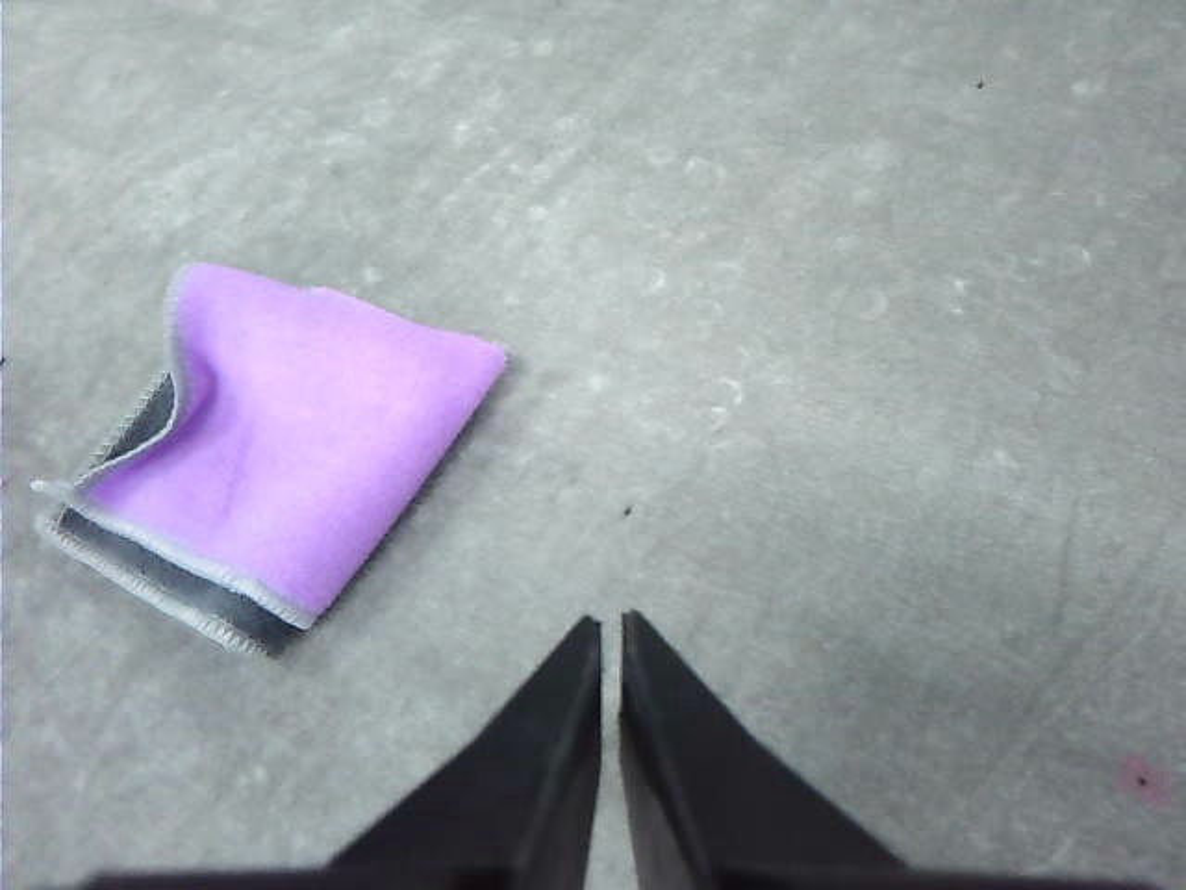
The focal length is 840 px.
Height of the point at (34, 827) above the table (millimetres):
0
